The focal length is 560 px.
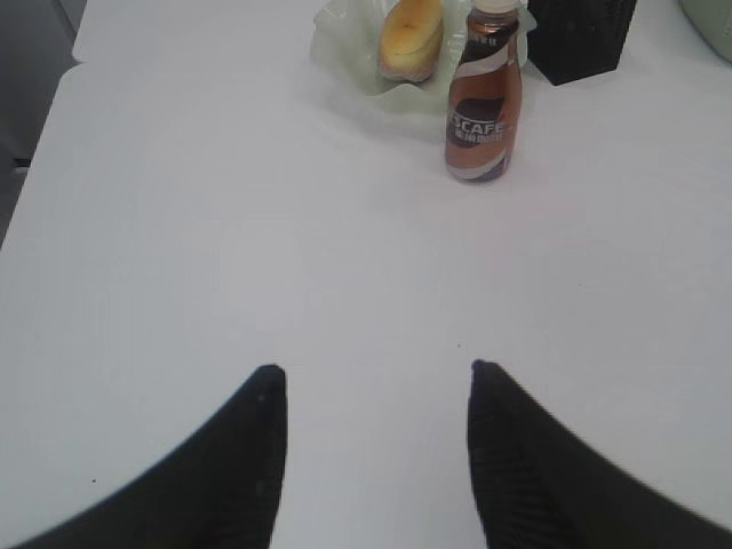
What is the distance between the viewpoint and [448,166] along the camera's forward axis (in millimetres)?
488

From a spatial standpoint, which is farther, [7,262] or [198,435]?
[7,262]

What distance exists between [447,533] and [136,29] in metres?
0.65

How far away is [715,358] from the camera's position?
1.231 ft

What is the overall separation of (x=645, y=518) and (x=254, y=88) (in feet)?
1.93

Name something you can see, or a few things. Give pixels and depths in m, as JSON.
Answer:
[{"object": "bread", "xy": [411, 38], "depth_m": 0.525}]

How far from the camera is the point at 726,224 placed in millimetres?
443

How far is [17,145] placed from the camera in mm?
1307

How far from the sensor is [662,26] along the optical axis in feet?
2.02

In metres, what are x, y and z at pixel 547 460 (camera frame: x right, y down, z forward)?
(0.026, 0.029, 0.081)

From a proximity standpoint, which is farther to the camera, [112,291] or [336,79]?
[336,79]

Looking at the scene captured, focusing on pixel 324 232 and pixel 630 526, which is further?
pixel 324 232

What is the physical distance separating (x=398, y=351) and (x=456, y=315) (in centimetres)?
5.2

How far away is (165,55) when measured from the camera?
0.65 m

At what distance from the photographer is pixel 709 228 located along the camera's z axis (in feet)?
1.45

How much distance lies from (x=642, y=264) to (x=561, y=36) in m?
0.24

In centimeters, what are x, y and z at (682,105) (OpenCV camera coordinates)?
(29.8, -14.2, 53.5)

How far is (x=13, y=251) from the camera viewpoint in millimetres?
477
